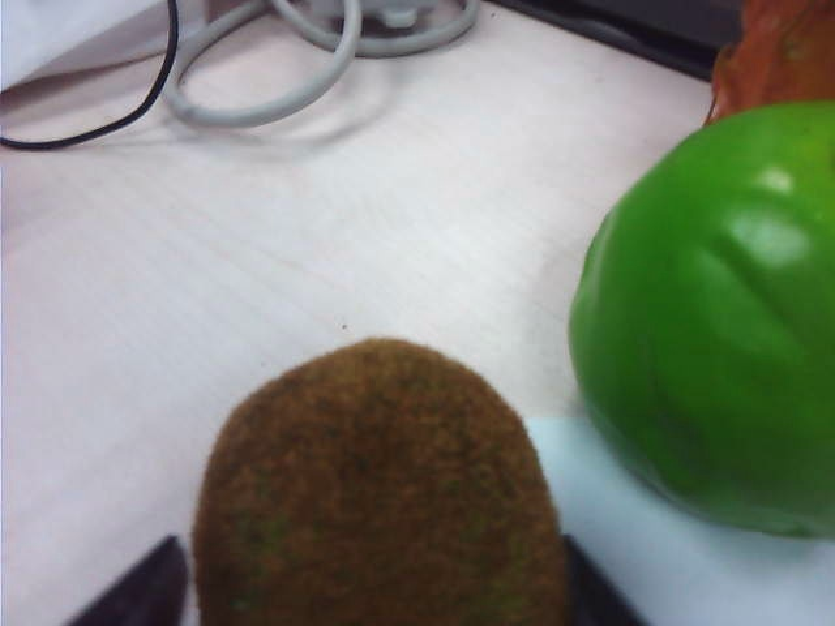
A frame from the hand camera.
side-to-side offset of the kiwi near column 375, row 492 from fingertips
0.2cm right
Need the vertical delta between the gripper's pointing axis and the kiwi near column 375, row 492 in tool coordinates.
1.8cm up
